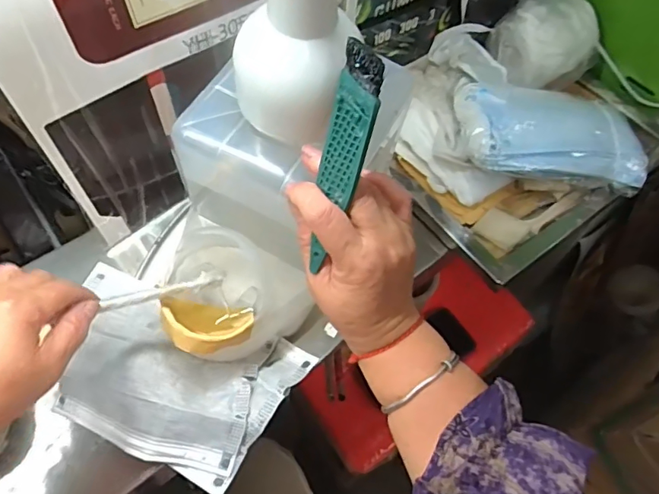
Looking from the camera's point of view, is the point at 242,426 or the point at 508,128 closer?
the point at 242,426

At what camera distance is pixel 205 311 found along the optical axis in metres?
0.419

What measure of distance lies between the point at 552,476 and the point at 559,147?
0.334 m

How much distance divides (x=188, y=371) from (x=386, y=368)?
18.5cm

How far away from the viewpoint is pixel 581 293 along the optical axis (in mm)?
1013

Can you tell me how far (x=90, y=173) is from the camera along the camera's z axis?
447 millimetres

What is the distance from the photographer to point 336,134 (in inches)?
11.81

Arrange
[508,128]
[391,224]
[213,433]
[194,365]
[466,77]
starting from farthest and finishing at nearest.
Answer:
[466,77] → [508,128] → [194,365] → [213,433] → [391,224]

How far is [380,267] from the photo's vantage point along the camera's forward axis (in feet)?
1.010

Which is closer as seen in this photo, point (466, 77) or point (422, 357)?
point (422, 357)

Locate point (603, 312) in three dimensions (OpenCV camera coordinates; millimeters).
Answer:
(610, 146, 1091)

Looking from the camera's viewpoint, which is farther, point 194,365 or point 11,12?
point 194,365

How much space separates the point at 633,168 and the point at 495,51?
0.212 m

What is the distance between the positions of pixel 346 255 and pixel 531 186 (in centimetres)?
32.6

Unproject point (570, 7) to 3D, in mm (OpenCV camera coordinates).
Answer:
(284, -282, 577)

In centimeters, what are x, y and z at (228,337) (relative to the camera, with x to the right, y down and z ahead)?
(-7.9, 7.1, 39.5)

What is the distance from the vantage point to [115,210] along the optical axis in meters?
0.491

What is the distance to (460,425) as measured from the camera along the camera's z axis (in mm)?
304

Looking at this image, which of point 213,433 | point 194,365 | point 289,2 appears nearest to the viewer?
point 289,2

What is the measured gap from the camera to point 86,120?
0.409 m

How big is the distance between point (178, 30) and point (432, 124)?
28.0 cm

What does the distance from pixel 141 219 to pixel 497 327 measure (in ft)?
1.654

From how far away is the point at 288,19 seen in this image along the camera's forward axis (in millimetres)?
288
